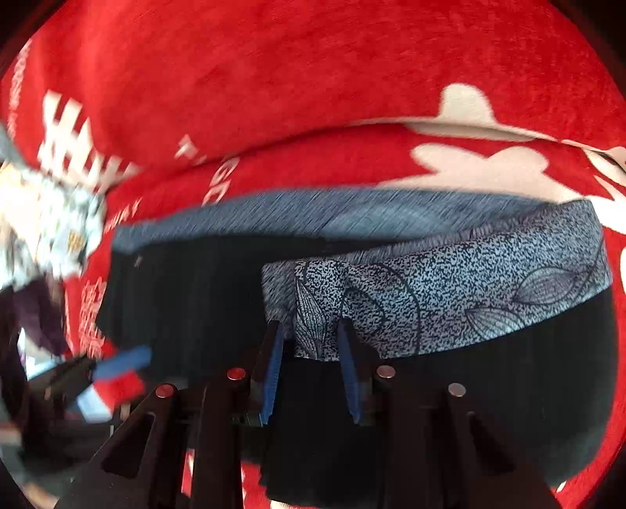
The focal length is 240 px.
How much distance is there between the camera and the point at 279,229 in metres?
0.165

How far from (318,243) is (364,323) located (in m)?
0.061

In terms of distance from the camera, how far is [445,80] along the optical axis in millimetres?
110

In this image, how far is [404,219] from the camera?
5.32 inches

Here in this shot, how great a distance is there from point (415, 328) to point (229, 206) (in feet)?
0.549

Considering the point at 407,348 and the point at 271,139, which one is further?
the point at 271,139

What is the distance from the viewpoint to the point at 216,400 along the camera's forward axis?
6.2 cm

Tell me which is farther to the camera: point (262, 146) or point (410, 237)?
point (262, 146)

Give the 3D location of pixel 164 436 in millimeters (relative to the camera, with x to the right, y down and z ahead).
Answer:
(-42, 48, 46)

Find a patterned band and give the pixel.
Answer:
(470, 290)

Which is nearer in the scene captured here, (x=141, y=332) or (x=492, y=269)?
(x=492, y=269)

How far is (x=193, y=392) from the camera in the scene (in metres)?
0.071

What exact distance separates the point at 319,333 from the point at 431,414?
0.072 m

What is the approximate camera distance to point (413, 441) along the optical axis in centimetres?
4.6

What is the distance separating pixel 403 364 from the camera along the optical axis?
0.368ft

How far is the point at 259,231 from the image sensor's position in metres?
0.171

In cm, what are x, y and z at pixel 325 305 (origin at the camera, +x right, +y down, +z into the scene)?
(0.7, 1.9, 12.0)

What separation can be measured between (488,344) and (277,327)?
0.118 m
